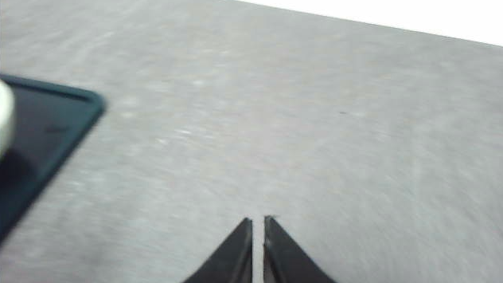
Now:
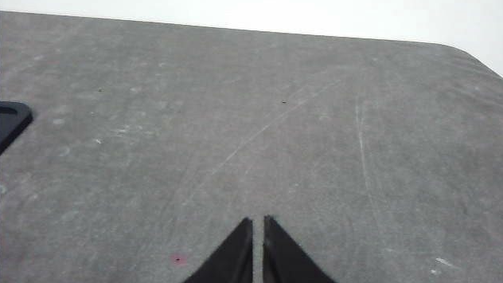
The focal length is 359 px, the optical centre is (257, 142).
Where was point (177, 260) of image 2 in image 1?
out of view
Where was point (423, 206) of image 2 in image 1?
[469, 257]
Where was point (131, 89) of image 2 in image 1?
[195, 82]
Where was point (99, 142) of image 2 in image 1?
[163, 143]
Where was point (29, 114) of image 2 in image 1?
[101, 104]
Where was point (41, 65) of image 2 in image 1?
[112, 45]
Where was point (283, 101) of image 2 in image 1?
[341, 111]
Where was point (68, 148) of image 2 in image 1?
[136, 147]
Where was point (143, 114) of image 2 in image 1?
[205, 113]
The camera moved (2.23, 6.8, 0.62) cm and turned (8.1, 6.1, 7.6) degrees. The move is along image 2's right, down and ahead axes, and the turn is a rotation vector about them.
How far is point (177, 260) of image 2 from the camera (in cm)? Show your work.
In image 1: out of view, so can't triangulate
Depth ~ 25.0 cm
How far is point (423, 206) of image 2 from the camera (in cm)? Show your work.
In image 1: (469, 257)
Lens distortion: small
Without the rotation = (469, 257) rotated by (-8.1, -6.1, -7.6) degrees = (446, 280)
Disparity in y = 280 - 206 = 74 px
Pixels from centre = 280 - 142 = 138 px
Depth = (focal length * move down - pixels from centre * move ahead) / disparity = (359 * 6.8 - 138 * 0.62) / 74 = (2441.2 - 85.56) / 74 = 2355.64 / 74 = 31.8 cm
